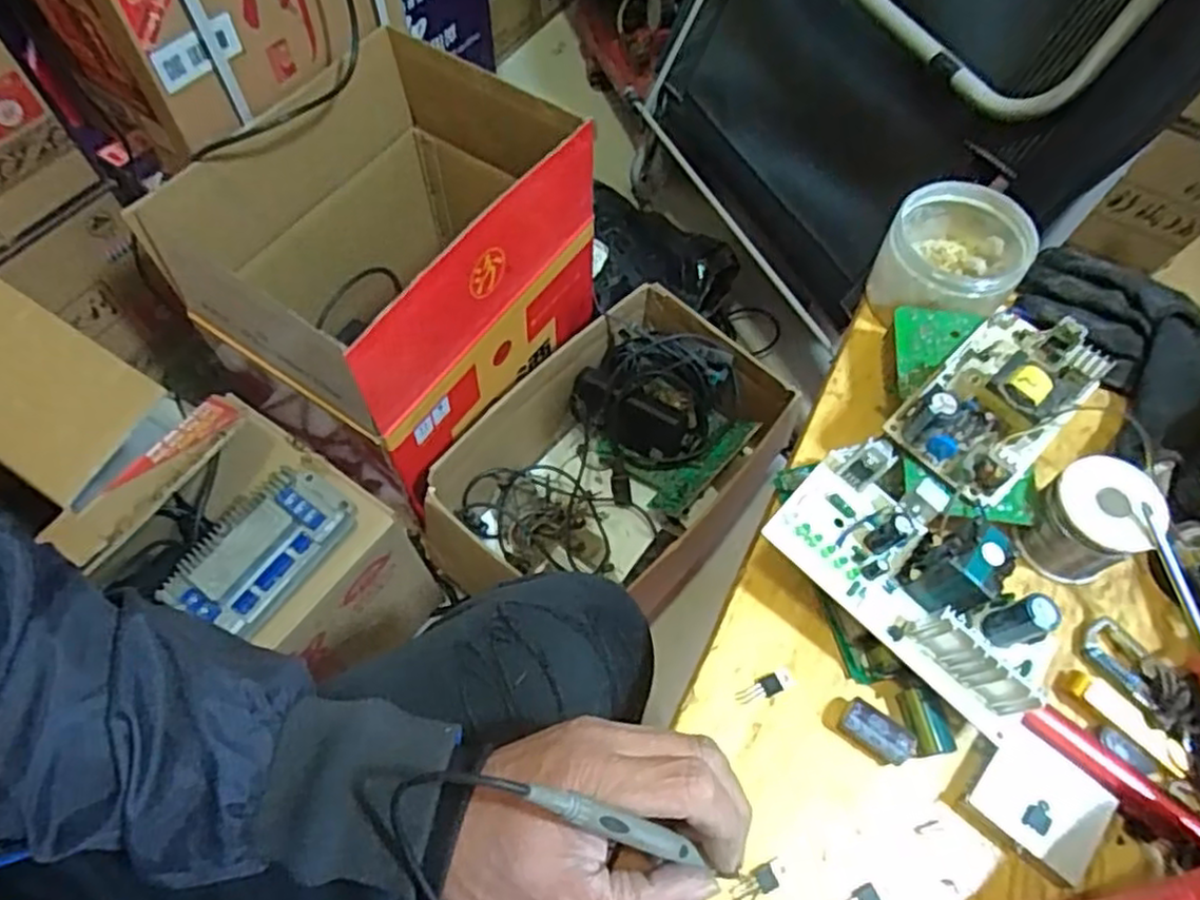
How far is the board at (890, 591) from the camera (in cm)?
37.0
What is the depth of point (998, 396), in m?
0.395
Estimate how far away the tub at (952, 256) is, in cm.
48.3
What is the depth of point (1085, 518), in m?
0.382
